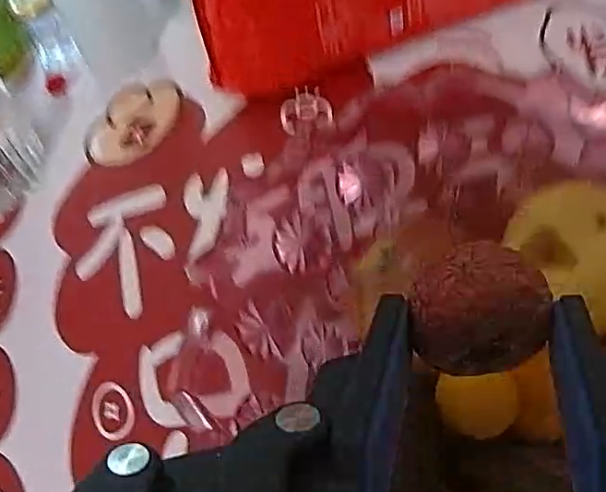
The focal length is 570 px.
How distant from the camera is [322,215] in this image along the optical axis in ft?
0.865

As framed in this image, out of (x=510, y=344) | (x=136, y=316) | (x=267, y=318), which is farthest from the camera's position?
(x=136, y=316)

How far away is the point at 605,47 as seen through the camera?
0.335 metres

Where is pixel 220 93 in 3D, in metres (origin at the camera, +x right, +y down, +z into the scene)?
(-0.059, -0.101, 0.376)

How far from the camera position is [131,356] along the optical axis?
0.299 metres

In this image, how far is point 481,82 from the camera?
0.833 ft

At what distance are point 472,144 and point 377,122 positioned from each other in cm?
5.0

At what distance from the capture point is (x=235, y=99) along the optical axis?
37.0 cm

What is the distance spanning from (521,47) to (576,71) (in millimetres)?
42

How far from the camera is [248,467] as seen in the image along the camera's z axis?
0.250 ft

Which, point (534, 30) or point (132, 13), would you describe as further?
point (132, 13)

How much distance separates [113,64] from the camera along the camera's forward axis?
40.0 cm

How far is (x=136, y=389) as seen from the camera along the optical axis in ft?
0.950

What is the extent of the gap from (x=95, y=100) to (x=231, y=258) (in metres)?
0.232

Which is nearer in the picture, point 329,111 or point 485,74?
point 485,74

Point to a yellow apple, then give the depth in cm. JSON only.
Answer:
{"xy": [582, 242], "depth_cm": 20.8}

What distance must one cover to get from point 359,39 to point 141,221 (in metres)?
0.176

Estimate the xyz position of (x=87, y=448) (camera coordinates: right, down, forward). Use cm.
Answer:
(-12.2, 10.9, 27.9)
